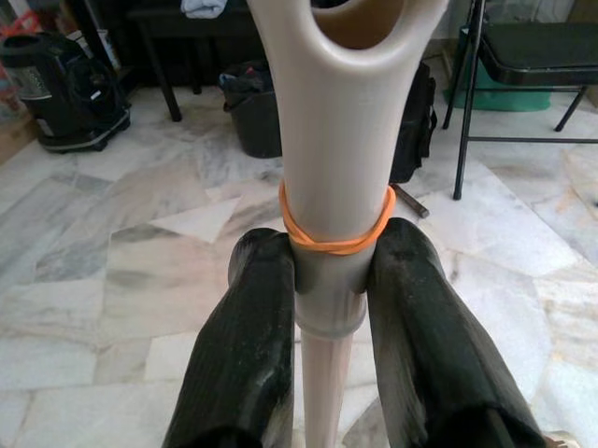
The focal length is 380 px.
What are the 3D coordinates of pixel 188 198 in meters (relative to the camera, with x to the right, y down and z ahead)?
(-0.386, -0.078, 1.282)

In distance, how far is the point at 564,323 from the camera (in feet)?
2.829

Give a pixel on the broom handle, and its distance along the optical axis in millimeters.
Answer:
[329, 167], 66 millimeters

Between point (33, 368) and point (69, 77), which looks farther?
point (69, 77)

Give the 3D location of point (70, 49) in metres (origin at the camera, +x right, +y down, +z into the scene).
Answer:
(-0.839, -0.618, 1.371)

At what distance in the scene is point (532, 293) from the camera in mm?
923

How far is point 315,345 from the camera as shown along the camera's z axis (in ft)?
0.378

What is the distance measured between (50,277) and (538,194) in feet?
4.795

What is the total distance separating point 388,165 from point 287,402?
4.4 cm

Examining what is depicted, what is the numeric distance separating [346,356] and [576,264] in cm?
108.9

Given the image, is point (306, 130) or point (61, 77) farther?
point (61, 77)

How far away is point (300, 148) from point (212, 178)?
132.8 cm

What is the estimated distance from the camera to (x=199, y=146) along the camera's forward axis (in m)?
1.505

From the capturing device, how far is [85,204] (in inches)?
51.28

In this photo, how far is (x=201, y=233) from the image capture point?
1157 mm

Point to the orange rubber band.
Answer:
(335, 246)

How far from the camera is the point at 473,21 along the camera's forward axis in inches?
42.34

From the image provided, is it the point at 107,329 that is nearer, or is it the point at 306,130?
the point at 306,130

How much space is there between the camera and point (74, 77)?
54.12 inches
